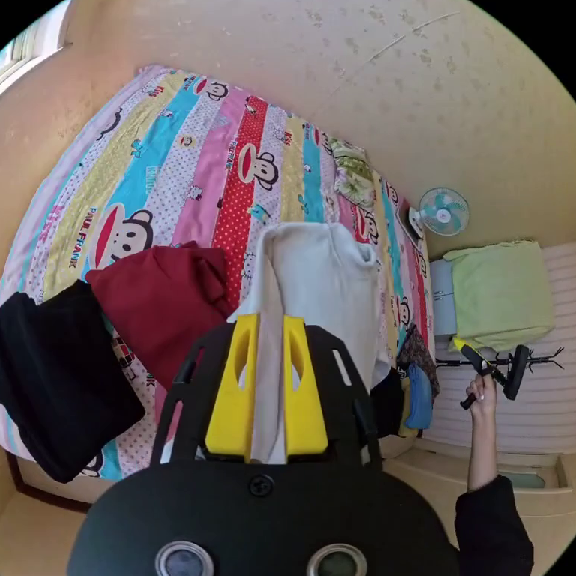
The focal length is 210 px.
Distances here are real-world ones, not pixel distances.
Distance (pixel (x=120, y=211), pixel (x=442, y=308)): 2.79 metres
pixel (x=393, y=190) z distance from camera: 1.47 metres
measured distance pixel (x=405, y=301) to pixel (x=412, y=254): 0.42 metres
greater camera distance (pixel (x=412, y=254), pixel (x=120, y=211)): pixel (x=412, y=254)
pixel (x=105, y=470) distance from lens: 0.28 metres
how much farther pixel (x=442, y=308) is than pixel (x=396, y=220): 0.70 metres
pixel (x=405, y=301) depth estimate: 1.20 metres
